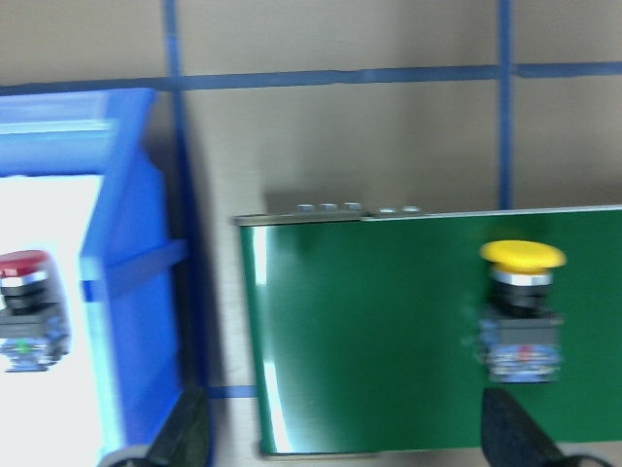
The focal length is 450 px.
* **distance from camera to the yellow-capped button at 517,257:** 10.2 inches
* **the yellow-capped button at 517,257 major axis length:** 2.0 inches
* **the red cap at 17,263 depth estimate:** 11.3 inches
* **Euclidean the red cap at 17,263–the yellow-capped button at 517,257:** 12.1 inches
